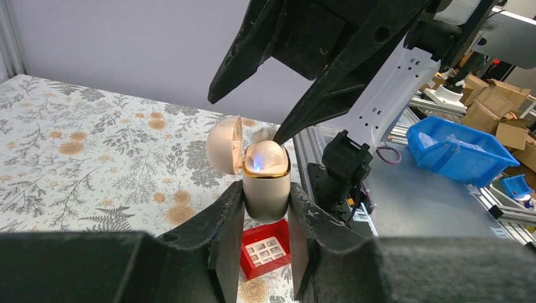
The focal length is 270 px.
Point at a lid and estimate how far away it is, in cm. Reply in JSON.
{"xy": [224, 140], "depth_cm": 11.6}
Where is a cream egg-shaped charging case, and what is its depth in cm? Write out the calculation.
Pixel: (263, 162)
Edge pixels: (221, 121), (286, 208)
Apparent size = sqrt((286 - 221)**2 + (208 - 121)**2) = 109 px
Actual size ~ 5.0 cm
Depth = focal length * actual size / apparent size = 270 * 5.0 / 109 = 12.4 cm
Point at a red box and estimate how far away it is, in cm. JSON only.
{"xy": [259, 230], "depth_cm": 45.5}
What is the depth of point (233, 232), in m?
0.104
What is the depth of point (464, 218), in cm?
65.6
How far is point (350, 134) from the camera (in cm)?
49.7
